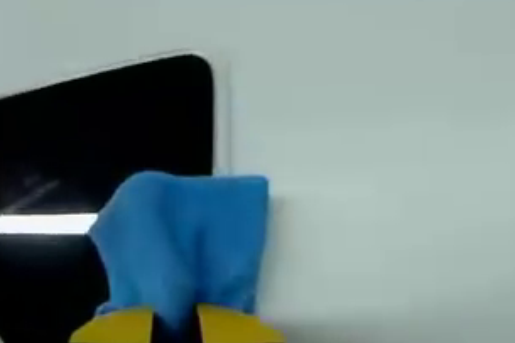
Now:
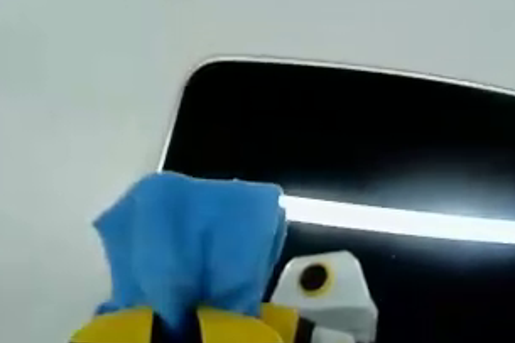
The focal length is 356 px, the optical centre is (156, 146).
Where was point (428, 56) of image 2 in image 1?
[45, 70]
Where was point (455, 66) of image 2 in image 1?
[61, 70]
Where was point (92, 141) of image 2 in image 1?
out of view
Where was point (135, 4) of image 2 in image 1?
out of view
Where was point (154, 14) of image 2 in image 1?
out of view
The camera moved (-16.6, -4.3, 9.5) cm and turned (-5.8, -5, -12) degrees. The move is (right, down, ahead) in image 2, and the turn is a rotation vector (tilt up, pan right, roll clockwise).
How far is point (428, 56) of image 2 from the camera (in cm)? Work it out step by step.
In image 1: (45, 70)
Lens distortion: too large to triangulate
Depth ≈ 12.6 cm
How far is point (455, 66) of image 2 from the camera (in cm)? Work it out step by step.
In image 1: (61, 70)
Lens distortion: too large to triangulate
Depth ≈ 11.8 cm
